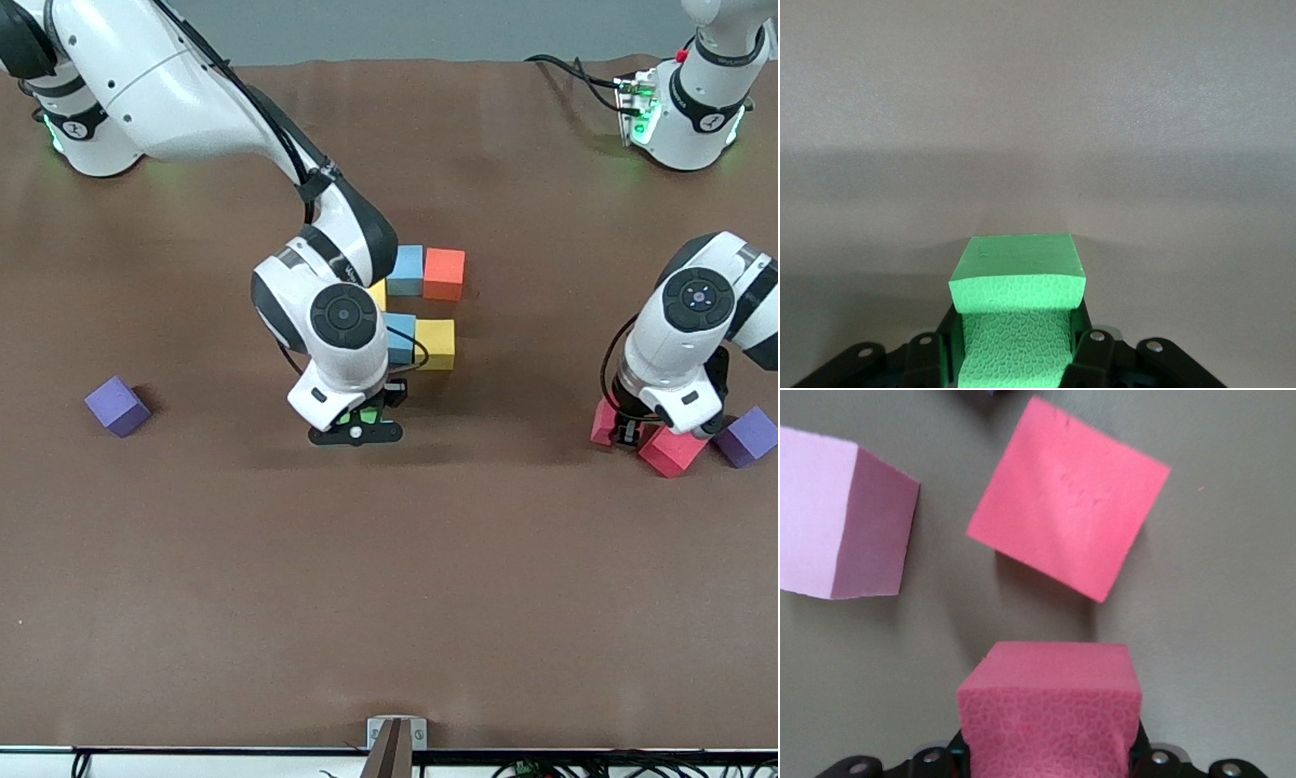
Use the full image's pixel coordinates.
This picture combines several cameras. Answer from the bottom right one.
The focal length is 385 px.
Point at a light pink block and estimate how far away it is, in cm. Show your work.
Location: (831, 513)
Edges: (812, 597), (843, 440)
Size in the image = sqrt((843 - 812)^2 + (597 - 440)^2) = 160 px
Physical size: about 6.2 cm
Distance = focal length * physical size / size in the image = 385 * 6.2 / 160 = 14.9 cm
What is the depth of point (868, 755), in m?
0.217
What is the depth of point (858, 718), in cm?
21.5
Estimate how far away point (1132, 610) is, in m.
0.214
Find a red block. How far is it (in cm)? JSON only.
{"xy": [1047, 726], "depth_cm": 12.1}
